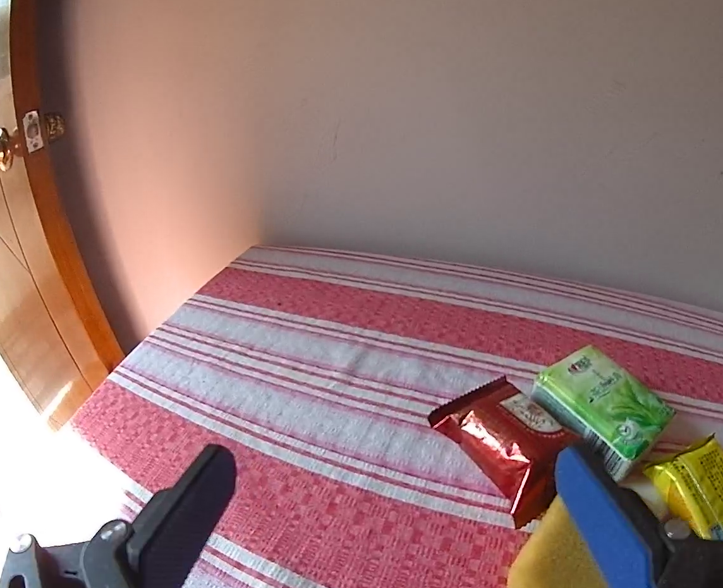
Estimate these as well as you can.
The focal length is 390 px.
**At what distance from the camera does the surface at <477, 527> appear?
[a] 14.2 cm [b] 28.2 cm [c] 111.6 cm [d] 56.1 cm**
[a]

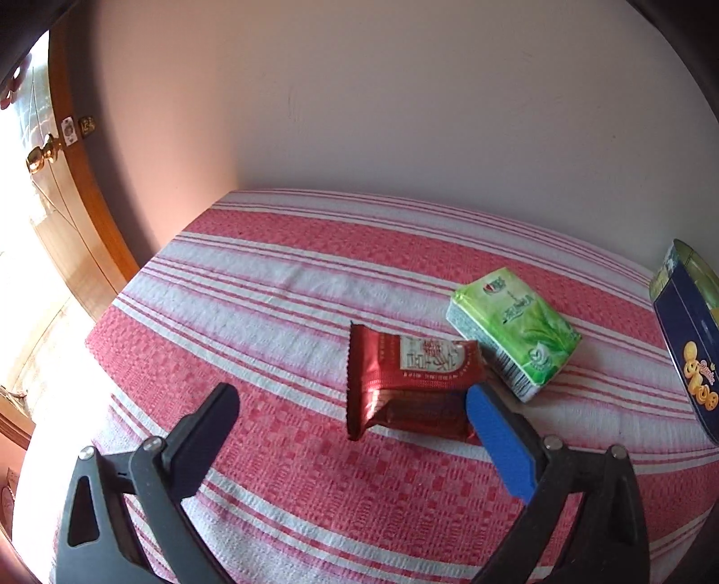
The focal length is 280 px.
**At what distance from the camera does the surface at <454, 184> appear?
[a] 15.7 cm [b] 73.3 cm [c] 26.3 cm [d] 43.9 cm**
[c]

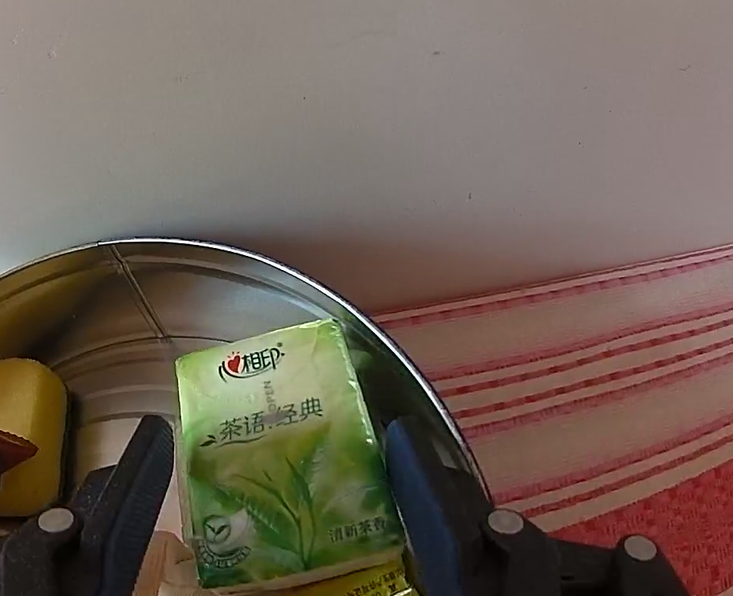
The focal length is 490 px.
**At what distance from the camera does the surface at <480, 449> appear?
[a] 11.1 cm [b] 6.1 cm [c] 20.0 cm**
[c]

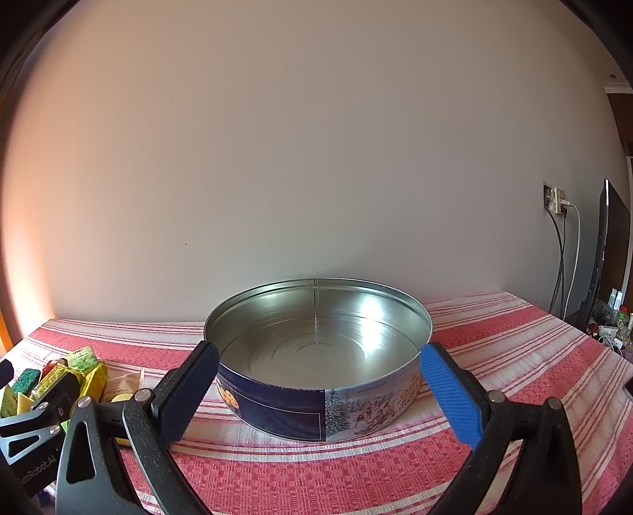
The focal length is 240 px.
**At what distance from the camera does the surface at <353, 206> appear?
[a] 5.3 cm [b] 19.7 cm [c] 10.2 cm [d] 38.3 cm**
[d]

